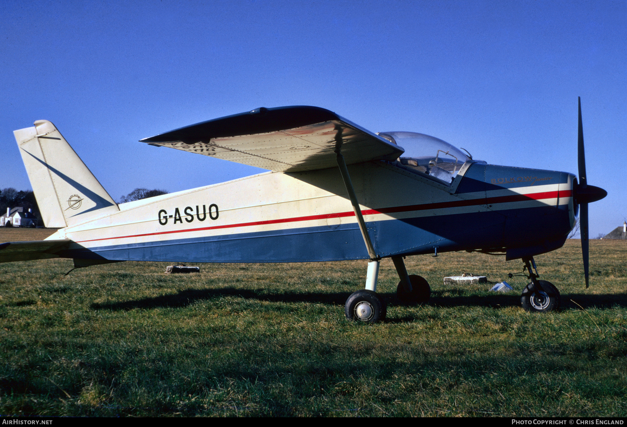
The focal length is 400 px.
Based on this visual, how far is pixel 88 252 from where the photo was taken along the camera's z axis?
7.67 meters

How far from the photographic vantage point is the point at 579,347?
3912 mm

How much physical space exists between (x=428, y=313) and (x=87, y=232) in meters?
6.42

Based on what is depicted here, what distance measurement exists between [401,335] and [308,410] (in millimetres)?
2505

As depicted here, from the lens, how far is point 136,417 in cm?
237

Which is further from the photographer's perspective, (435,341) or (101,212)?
(101,212)

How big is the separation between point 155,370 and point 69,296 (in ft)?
17.7

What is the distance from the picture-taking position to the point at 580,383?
9.42 feet

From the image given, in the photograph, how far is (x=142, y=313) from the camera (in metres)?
6.19

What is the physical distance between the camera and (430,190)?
612cm

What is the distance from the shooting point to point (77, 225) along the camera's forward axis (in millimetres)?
7820

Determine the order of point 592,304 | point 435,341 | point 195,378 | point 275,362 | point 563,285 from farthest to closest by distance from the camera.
1. point 563,285
2. point 592,304
3. point 435,341
4. point 275,362
5. point 195,378

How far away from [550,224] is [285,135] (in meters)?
3.99

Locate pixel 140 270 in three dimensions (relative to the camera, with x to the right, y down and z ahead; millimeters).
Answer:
(-5726, 1897, 13227)

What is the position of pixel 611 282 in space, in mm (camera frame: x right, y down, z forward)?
(7256, 1675, 9727)

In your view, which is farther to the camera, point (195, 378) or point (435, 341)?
point (435, 341)

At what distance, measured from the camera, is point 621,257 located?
19359 mm

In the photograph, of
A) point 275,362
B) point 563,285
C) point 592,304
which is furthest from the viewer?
point 563,285

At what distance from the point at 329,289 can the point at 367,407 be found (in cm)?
594

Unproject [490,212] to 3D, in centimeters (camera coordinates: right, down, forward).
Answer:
(263, -2, 592)

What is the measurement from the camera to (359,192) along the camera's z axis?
6449 millimetres

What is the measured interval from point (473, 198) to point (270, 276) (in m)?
6.60

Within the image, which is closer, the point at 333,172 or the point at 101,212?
the point at 333,172
